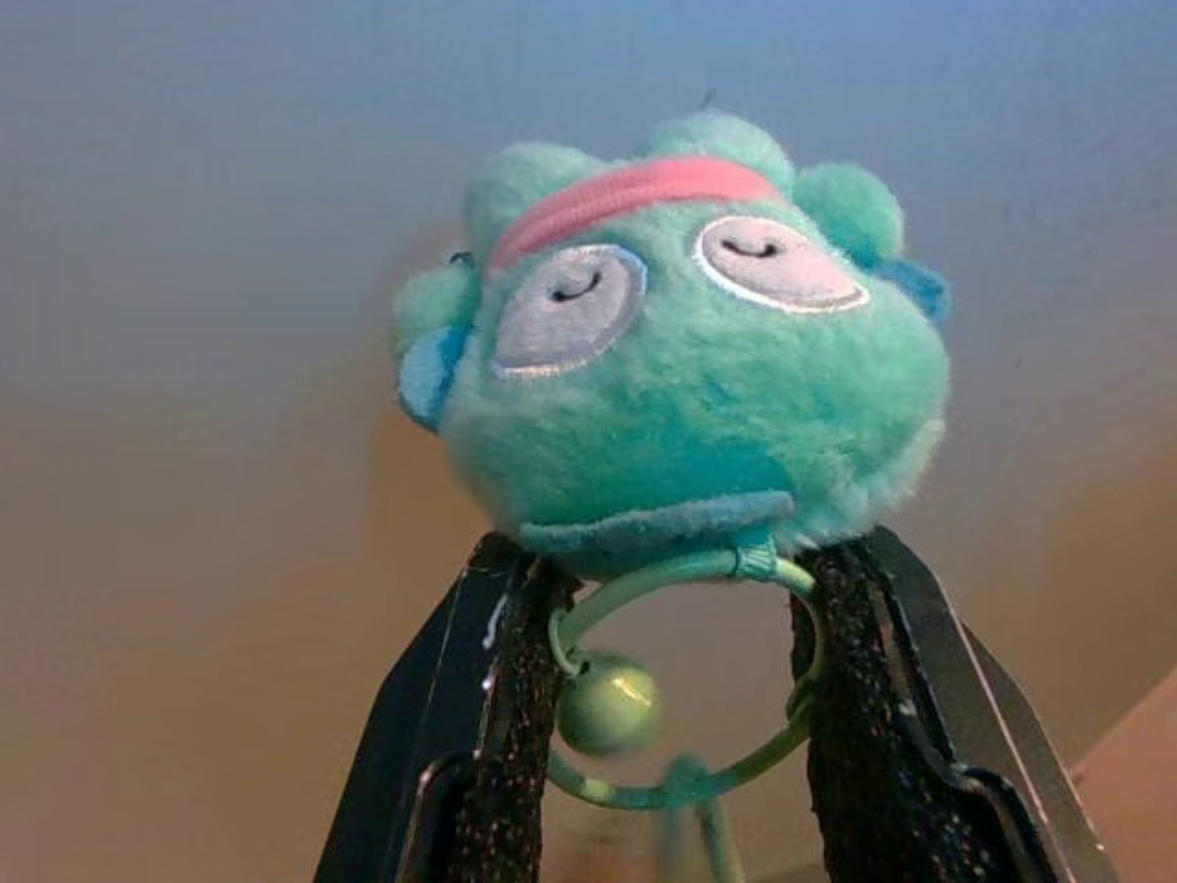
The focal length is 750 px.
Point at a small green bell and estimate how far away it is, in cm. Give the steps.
Location: (607, 709)
Opposite edges: (592, 757), (625, 657)
Apparent size = √((625 - 592)² + (757 - 657)²) = 105 px
Real size ≈ 1.3 cm
Distance from the camera = focal length × real size / apparent size = 750 × 1.3 / 105 = 9.3 cm
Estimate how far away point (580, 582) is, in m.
0.09
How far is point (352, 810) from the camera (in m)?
0.06
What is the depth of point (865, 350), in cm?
8.5
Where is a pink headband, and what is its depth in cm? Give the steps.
Location: (628, 190)
Opposite edges: (505, 231), (752, 172)
Apparent size = √((752 - 505)² + (231 - 172)²) = 254 px
Real size ≈ 3.8 cm
Distance from the camera = focal length × real size / apparent size = 750 × 3.8 / 254 = 11.2 cm
